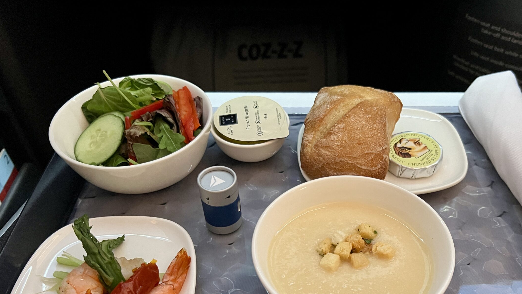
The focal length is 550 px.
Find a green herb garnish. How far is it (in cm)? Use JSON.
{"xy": [100, 253], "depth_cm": 33.5}
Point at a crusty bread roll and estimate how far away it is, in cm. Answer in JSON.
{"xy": [349, 132], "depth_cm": 42.0}
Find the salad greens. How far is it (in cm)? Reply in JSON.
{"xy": [140, 122], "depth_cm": 41.9}
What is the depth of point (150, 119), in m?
0.428
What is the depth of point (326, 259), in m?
0.344
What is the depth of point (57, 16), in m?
0.569
